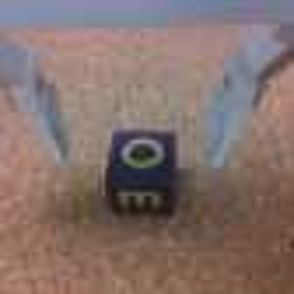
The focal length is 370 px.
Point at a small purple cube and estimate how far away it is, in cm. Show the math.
Pixel: (141, 169)
Endpoints: (140, 131), (140, 211)
Size in the image = 211 − 131 = 80 px
Real size ≈ 4.4 cm
Depth = focal length × real size ÷ size in the image = 370 × 4.4 ÷ 80 = 20.4 cm
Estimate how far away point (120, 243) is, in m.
0.20
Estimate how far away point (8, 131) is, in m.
0.25
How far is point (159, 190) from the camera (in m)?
0.19
